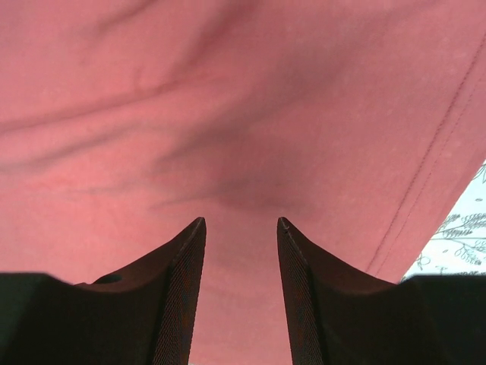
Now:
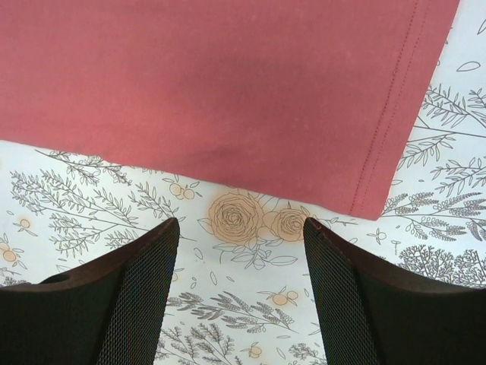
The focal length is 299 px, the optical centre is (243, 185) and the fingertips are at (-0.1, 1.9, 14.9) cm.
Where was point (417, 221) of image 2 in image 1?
[470, 245]
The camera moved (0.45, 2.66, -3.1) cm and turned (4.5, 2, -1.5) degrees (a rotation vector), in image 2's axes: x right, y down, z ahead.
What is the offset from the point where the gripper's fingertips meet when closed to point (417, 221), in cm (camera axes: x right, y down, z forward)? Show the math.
Same point in image 1: (470, 245)
Lens distortion: small
Without the rotation = (470, 245) rotated by (-4.5, -2, 1.5) degrees = (456, 274)
Shift in y = 274 - 221 = 53 px
Pixels from centre = 274 - 185 = 89 px
Depth = (focal length · move down - pixels from centre · move ahead) / shift = (299 · 2.66 - 89 · (-3.1)) / 53 = (795.34 - (-275.9)) / 53 = 1071.24 / 53 = 20.2 cm
Right of the camera = (x - centre x) · depth / focal length = (417 - 243) · 20.2 / 299 = 11.8 cm
Down from the camera = (y - centre y) · depth / focal length = (221 - 185) · 20.2 / 299 = 2.4 cm
Offset = (right, down, depth) - fingertips = (11.8, 2.4, 20.2) - (-0.1, 1.9, 14.9) = (11.9, 0.5, 5.3) cm
Is that point where the fingertips would close? no
